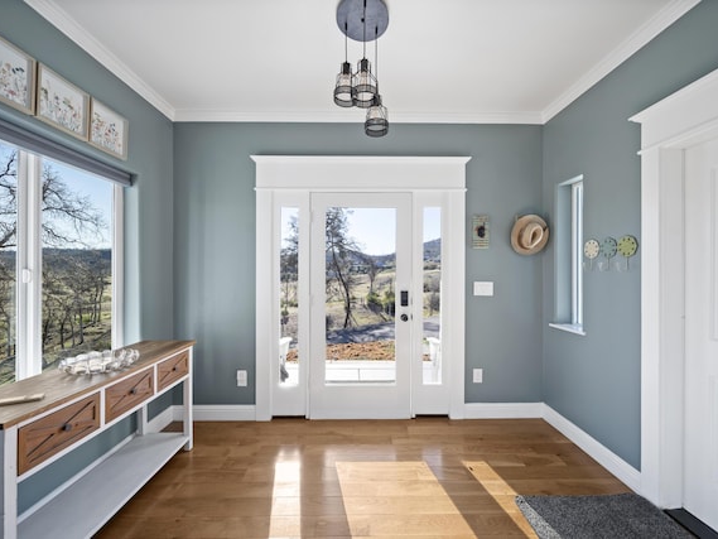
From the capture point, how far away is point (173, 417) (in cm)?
321

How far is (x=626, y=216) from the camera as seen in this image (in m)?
2.30

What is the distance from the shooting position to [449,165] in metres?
3.24

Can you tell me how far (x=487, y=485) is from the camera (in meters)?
2.28

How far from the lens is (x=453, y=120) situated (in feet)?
10.7

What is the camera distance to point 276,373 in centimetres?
326

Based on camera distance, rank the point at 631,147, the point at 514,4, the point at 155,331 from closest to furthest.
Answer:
the point at 514,4, the point at 631,147, the point at 155,331

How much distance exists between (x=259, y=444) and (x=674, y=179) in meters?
3.08

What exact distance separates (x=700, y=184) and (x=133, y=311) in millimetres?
3545

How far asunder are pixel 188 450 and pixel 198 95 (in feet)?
8.68

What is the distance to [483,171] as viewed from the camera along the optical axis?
3285 mm

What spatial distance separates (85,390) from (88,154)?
4.70 feet

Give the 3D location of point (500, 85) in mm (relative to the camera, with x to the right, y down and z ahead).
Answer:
(1032, -1346, 2781)

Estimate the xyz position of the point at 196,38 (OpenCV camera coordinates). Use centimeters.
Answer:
(-95, -135, 221)

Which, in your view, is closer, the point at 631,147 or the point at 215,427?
the point at 631,147

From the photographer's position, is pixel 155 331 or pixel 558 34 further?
pixel 155 331

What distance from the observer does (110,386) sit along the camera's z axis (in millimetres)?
1843

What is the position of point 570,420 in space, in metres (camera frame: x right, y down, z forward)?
(1.62, 1.16, 2.91)

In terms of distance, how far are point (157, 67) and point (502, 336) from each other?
333 centimetres

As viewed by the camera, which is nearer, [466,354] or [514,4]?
[514,4]

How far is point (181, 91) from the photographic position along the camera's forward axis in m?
2.88

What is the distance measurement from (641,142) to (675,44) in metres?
0.48

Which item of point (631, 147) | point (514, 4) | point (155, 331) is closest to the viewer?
point (514, 4)
